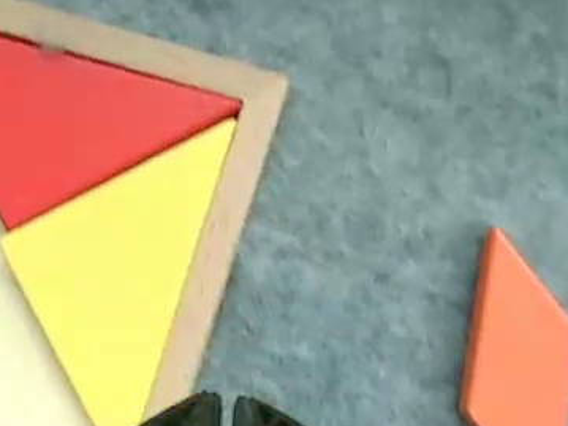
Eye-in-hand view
Q1. Distance between the orange parallelogram at column 521, row 368 and the point at column 481, row 325 please
(Unit: metres) Return JSON.
A1. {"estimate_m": 0.014}

Q2. How far does the camera sit from the point at column 83, row 224? (Unit: metres) Return JSON.
A2. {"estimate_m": 0.180}

Q3. Depth of the orange parallelogram at column 521, row 368 from the viewer? (Unit: metres) Return JSON.
A3. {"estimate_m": 0.177}

Q4. What's the camera's distance to the point at column 70, row 320? (Unit: metres) Return JSON.
A4. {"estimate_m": 0.177}

Q5. From the point at column 70, row 320, how far is the point at column 206, row 368? (Unit: metres) Return JSON.
A5. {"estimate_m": 0.037}

